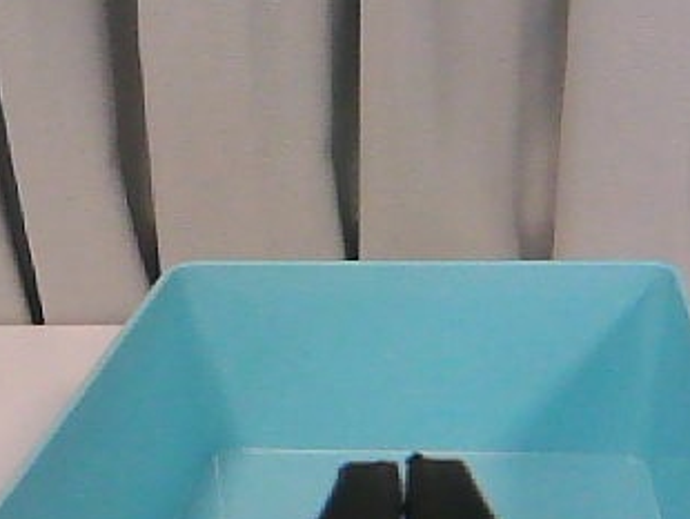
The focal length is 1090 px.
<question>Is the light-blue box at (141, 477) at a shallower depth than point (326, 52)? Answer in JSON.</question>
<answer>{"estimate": true}</answer>
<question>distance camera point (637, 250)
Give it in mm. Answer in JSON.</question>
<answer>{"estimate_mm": 651}</answer>
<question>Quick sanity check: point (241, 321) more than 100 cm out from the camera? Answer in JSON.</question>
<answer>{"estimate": false}</answer>
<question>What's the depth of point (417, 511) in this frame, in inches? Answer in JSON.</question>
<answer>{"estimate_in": 3.9}</answer>
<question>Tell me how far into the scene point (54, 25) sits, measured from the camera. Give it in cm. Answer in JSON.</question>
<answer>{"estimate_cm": 62.3}</answer>
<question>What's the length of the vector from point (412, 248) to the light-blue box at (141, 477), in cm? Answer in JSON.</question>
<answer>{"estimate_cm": 25.9}</answer>
